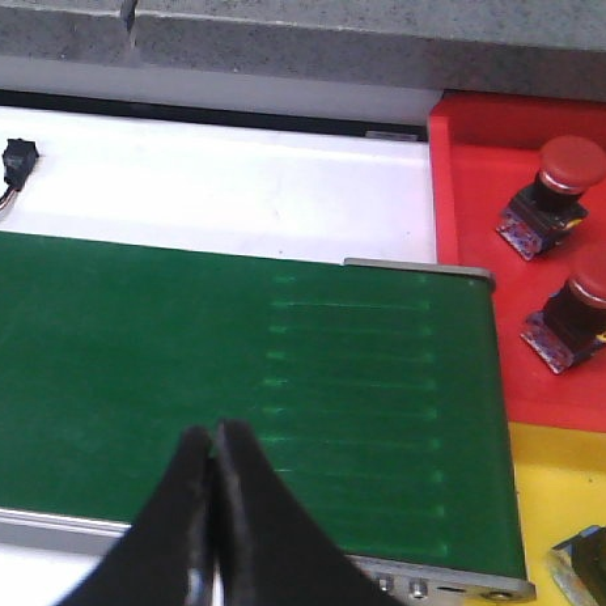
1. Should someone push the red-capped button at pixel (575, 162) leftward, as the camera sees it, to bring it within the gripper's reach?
Yes
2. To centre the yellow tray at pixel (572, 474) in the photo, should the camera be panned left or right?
Right
